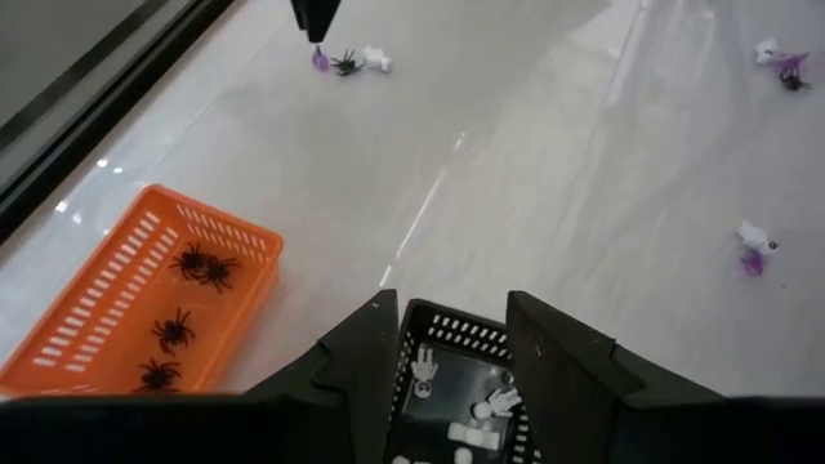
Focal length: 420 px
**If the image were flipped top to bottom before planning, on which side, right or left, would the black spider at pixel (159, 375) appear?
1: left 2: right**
1: left

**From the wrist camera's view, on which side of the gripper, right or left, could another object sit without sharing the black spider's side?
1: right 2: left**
1: right

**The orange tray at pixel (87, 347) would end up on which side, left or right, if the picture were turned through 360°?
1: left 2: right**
1: left

